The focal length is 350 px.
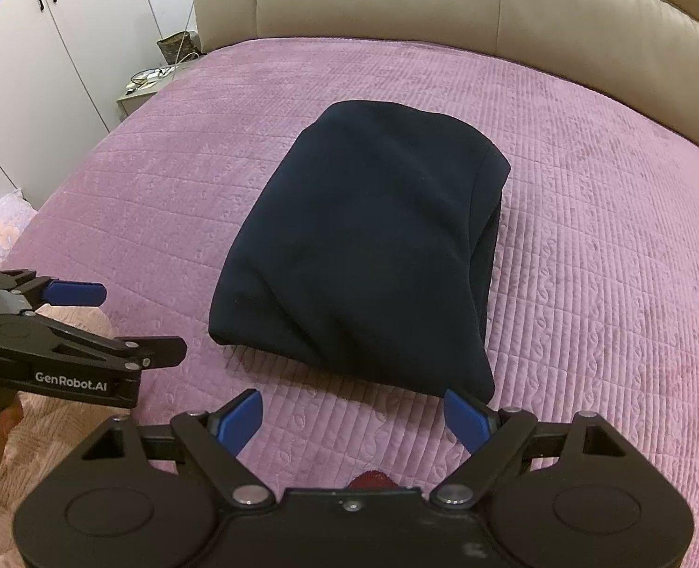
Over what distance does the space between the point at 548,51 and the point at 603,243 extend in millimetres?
674

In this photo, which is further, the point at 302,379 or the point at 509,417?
the point at 302,379

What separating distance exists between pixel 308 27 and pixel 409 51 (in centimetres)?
33.9

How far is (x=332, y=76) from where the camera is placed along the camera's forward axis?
0.606m

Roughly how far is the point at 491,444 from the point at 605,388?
0.269m

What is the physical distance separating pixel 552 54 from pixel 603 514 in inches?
39.65

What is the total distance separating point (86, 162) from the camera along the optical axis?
0.581m

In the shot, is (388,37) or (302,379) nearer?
(302,379)

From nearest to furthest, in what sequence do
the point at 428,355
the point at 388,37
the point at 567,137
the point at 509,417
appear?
the point at 509,417 < the point at 428,355 < the point at 567,137 < the point at 388,37

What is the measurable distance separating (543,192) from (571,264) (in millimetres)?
114

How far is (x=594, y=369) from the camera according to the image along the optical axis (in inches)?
9.92

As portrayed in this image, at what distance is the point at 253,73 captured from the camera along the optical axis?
67.8 centimetres

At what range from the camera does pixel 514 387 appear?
25.5cm

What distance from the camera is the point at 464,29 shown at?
2.266 feet

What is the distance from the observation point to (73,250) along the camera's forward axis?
41.4 centimetres

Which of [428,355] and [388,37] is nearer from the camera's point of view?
[428,355]

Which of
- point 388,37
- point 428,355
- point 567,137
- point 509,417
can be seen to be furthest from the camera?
point 388,37

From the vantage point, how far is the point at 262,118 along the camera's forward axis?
533 millimetres

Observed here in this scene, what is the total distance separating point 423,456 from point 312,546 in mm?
219

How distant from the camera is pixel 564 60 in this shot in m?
0.635

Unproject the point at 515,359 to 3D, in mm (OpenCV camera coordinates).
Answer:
(143, 63, 270)

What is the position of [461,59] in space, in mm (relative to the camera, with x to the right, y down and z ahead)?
(250, -517, 640)

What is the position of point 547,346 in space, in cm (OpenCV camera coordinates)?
(17.8, 5.4, 27.1)
